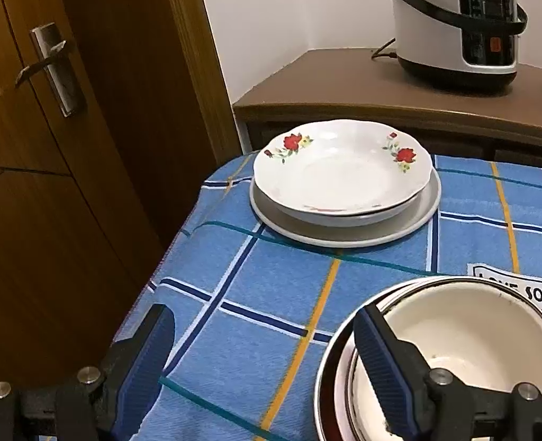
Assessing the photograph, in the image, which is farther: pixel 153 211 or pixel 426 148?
pixel 153 211

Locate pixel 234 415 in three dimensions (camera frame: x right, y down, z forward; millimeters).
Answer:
(-22, 120, 175)

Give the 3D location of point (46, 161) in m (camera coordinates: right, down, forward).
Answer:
(-0.336, -0.090, 0.400)

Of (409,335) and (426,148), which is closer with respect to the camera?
(409,335)

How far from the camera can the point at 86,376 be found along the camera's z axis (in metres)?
0.070

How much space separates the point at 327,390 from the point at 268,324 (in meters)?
0.105

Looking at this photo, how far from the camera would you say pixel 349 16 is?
25.58 inches

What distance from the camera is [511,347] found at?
0.129 m

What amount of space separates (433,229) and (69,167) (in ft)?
1.659

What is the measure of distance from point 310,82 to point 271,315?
1.355ft

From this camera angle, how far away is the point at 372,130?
1.180 ft

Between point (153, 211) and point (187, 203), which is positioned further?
point (153, 211)

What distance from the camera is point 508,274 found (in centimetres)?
21.5

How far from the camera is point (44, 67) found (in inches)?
13.33

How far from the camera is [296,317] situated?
0.230 m

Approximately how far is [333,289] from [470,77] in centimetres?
36.7

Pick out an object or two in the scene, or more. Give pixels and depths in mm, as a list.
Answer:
- flat white plate (417, 219): 275 mm

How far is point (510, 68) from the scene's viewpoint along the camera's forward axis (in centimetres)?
34.6
